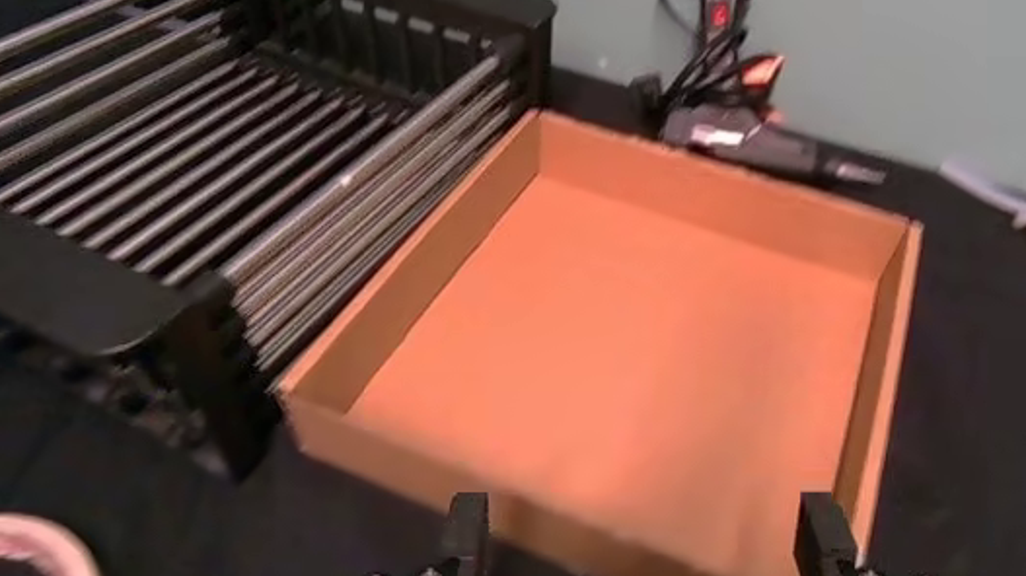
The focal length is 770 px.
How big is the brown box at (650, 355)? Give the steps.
Physical span ≈ 20.3 cm
Edges: (401, 246), (882, 458)
Apparent span = √((882 - 401)² + (458 - 246)²) = 526 px
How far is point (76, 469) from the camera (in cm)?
28.1
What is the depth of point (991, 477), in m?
0.305
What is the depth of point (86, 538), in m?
0.262
